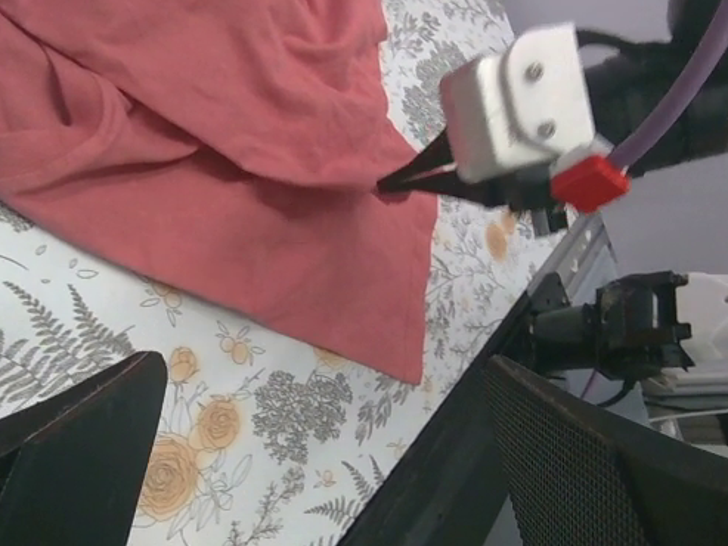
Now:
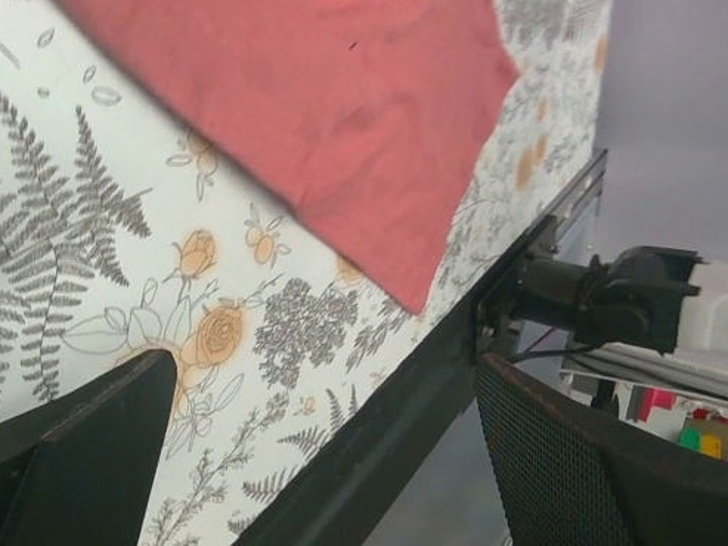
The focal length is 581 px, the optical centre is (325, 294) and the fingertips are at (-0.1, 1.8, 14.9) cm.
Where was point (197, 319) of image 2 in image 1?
[195, 413]
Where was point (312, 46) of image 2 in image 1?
[228, 203]
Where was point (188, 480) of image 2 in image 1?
out of view
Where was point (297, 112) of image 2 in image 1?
[230, 249]
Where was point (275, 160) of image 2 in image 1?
[222, 285]
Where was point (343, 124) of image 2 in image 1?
[276, 246]
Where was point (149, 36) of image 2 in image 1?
[105, 229]
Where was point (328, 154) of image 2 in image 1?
[269, 271]
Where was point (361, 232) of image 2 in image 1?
[328, 325]
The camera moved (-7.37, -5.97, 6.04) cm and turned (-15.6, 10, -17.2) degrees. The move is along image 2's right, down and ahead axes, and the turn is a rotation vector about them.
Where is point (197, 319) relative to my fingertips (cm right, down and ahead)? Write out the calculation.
Match in image 1: (195, 413)
Lens distortion: small
Without the rotation = (195, 413) rotated by (15.6, -10, 17.2) degrees = (78, 196)
Shift in y = 196 - 319 = -123 px
Pixels from centre = 196 - 294 = -98 px
Depth = (focal length · move down - pixels from centre · move ahead) / shift = (581 · (-5.97) - (-98) · 6.04) / (-123) = (-3468.57 - (-591.92)) / (-123) = -2876.65 / (-123) = 23.4 cm
Right of the camera = (x - centre x) · depth / focal length = (197 - 325) · 23.4 / 581 = -5.2 cm
Down from the camera = (y - centre y) · depth / focal length = (319 - 294) · 23.4 / 581 = 1.0 cm
Offset = (right, down, depth) - fingertips = (-5.2, 1.0, 23.4) - (-0.1, 1.8, 14.9) = (-5.1, -0.8, 8.5) cm
Between the fingers? no
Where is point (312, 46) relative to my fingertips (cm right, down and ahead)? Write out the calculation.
Match in image 1: (228, 203)
Lens distortion: small
Without the rotation = (228, 203) rotated by (15.6, -10, 17.2) degrees = (168, -23)
Shift in x = 168 - 312 = -144 px
Pixels from centre = 168 - 325 = -157 px
Depth = (focal length · move right - pixels from centre · move ahead) / shift = (581 · (-7.37) - (-157) · 6.04) / (-144) = (-4281.97 - (-948.28)) / (-144) = -3333.69 / (-144) = 23.2 cm
Right of the camera = (x - centre x) · depth / focal length = (312 - 325) · 23.2 / 581 = -0.5 cm
Down from the camera = (y - centre y) · depth / focal length = (46 - 294) · 23.2 / 581 = -9.9 cm
Offset = (right, down, depth) - fingertips = (-0.5, -9.9, 23.2) - (-0.1, 1.8, 14.9) = (-0.4, -11.7, 8.3) cm
Between the fingers? no
